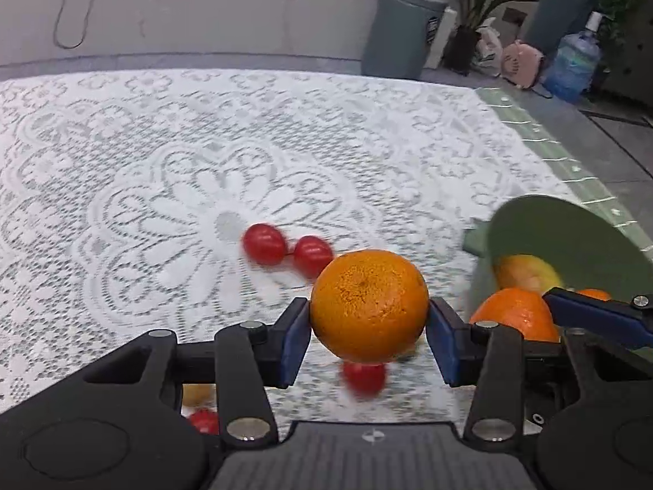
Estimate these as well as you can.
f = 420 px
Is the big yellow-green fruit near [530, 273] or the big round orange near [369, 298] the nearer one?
the big round orange
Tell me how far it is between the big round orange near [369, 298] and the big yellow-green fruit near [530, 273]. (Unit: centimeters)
approximately 19.8 cm
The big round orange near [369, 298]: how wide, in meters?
approximately 0.041 m
